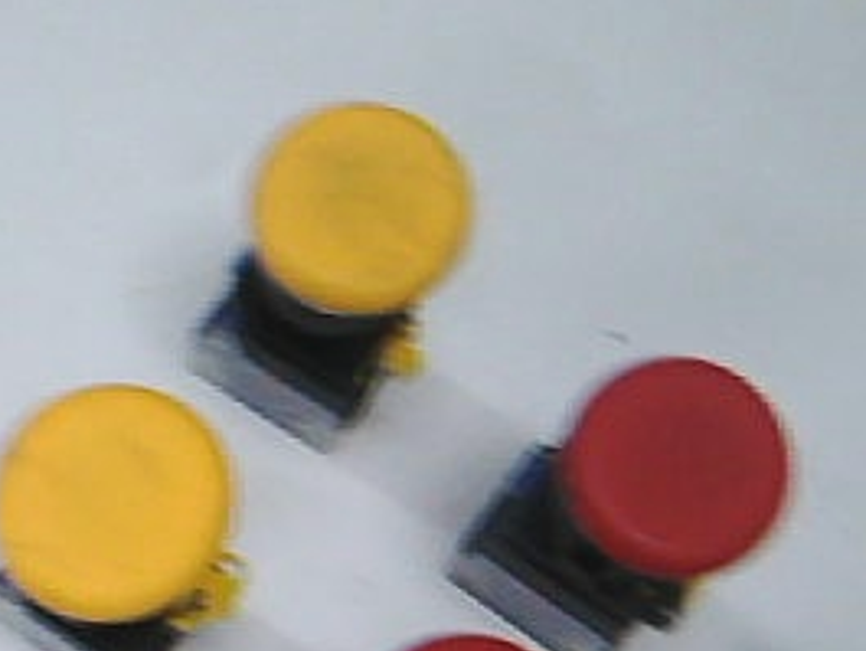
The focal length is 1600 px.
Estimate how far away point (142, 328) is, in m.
0.332
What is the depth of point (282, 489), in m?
0.327
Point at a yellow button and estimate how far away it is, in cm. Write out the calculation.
Location: (361, 217)
Edges: (256, 211), (468, 211)
Apparent size = 468 - 256 = 212 px
True size ≈ 3.5 cm
Distance = focal length * true size / apparent size = 1600 * 3.5 / 212 = 26.4 cm
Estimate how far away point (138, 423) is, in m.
0.248
